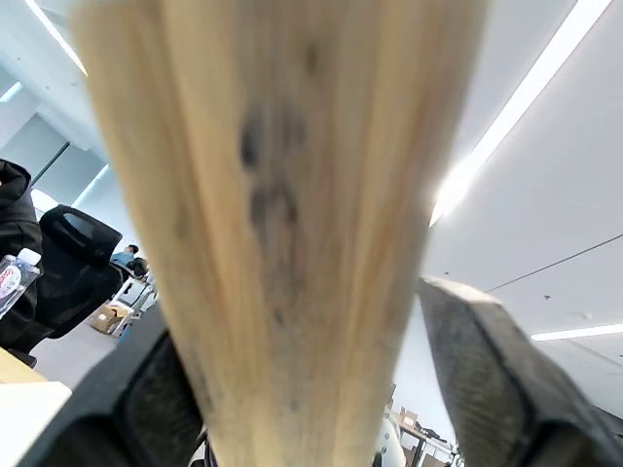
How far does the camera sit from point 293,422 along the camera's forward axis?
67 mm

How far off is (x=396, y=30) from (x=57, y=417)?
0.252ft

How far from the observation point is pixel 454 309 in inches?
2.76

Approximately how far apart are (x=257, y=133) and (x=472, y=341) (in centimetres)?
6.0

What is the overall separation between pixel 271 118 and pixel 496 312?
0.060 m

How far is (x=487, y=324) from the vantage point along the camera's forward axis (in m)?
0.063

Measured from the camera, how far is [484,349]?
61 millimetres

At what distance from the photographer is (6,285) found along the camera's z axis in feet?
1.807

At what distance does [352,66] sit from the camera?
0.039 meters

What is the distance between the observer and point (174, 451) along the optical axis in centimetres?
6.1

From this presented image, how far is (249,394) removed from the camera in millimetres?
62

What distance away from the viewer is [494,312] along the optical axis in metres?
0.065

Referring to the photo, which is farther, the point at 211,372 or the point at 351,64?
the point at 211,372

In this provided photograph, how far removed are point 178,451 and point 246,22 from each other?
7.8 cm

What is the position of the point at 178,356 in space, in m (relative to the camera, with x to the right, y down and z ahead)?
(-0.029, 0.021, 0.061)

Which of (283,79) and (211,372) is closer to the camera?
(283,79)

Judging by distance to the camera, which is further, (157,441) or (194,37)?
(157,441)

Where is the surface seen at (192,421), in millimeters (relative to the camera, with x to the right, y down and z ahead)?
(-29, 38, 67)

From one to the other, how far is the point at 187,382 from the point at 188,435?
0.012 metres

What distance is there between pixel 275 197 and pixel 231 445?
6.1 centimetres

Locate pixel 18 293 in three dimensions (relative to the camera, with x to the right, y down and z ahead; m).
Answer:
(-0.599, 0.075, 0.577)
